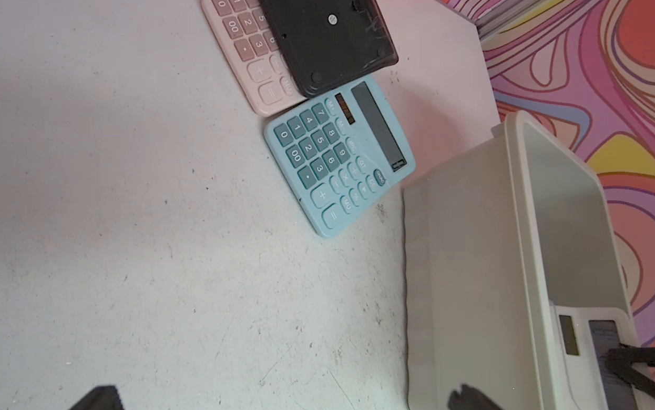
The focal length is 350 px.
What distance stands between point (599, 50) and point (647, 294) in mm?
382

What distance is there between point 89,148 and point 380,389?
323 mm

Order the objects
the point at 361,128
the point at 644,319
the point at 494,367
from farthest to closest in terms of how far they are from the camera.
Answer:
the point at 644,319, the point at 361,128, the point at 494,367

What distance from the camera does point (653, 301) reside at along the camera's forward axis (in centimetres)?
61.4

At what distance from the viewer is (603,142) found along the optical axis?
0.67 metres

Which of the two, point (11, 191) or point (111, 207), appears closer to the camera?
point (11, 191)

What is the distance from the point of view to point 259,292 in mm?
289

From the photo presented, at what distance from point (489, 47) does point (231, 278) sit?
0.78m

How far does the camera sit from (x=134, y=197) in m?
0.24

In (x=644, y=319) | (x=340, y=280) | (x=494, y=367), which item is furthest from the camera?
(x=644, y=319)

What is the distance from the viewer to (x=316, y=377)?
306 mm

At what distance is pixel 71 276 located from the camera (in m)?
0.20

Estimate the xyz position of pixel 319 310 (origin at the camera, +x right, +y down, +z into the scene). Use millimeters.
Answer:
(-10, 90, 325)

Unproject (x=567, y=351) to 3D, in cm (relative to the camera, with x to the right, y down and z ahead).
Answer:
(21.6, 12.6, 35.5)

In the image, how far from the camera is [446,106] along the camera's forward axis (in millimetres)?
585

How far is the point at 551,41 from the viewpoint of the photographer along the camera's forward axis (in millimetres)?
726

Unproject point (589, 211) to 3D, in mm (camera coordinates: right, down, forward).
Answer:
(305, 7, 465)

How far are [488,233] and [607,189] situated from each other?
0.45 metres

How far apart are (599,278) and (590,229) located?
2.17 inches

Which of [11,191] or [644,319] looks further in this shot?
[644,319]

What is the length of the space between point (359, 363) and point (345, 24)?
309 mm

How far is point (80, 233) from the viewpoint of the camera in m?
0.21
